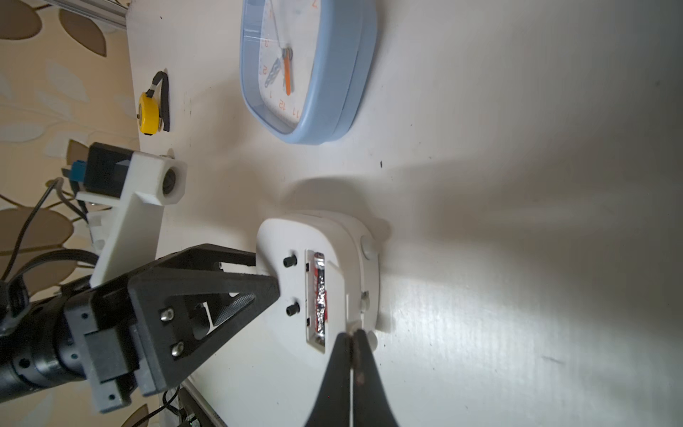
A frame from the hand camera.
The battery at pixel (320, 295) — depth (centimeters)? Approximately 14.6 centimetres.
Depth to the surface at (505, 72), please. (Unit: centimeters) Approximately 10.5 centimetres.
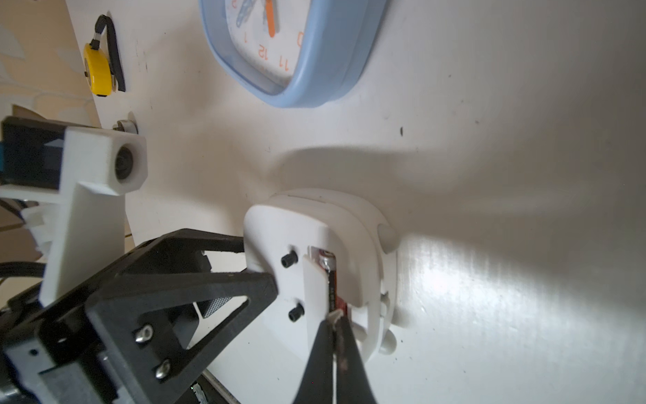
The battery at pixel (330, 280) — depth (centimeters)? Approximately 11.1 centimetres.
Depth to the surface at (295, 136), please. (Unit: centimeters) Approximately 14.4 centimetres.
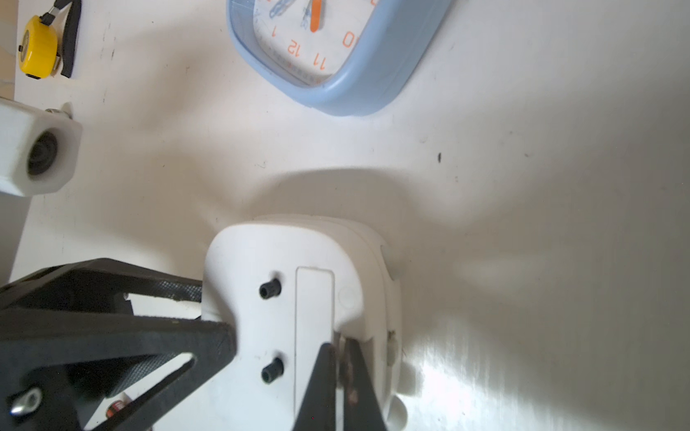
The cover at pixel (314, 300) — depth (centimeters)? Approximately 10.4 centimetres.
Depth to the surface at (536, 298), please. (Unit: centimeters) Approximately 10.6 centimetres.
